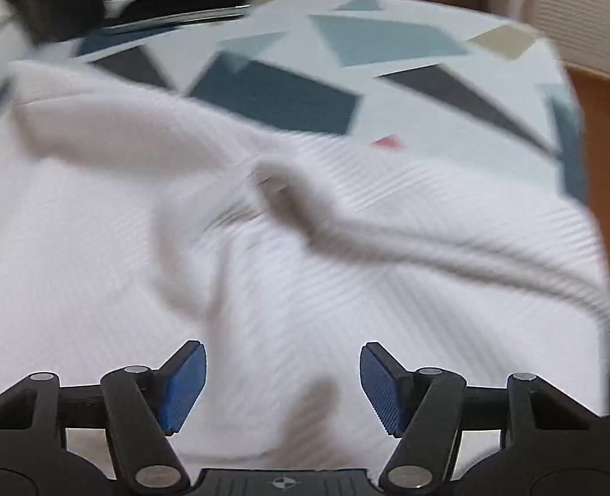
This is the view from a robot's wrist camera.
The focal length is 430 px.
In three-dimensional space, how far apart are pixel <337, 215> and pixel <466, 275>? 2.7 inches
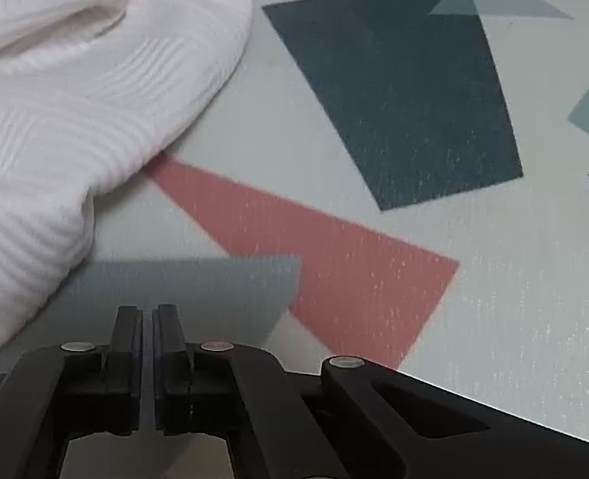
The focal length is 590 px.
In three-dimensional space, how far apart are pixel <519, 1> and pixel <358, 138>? 5.6 inches
